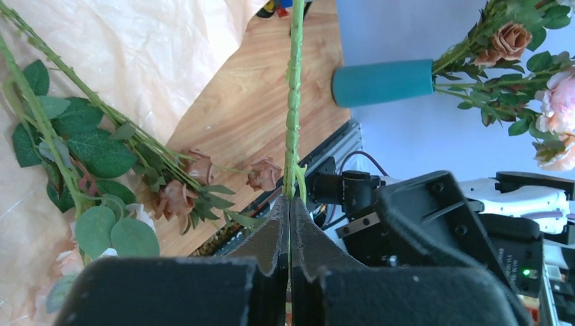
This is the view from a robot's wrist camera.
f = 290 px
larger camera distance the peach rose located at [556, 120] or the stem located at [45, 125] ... The peach rose.
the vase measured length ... 21.4 cm.
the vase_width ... 8.3 cm.
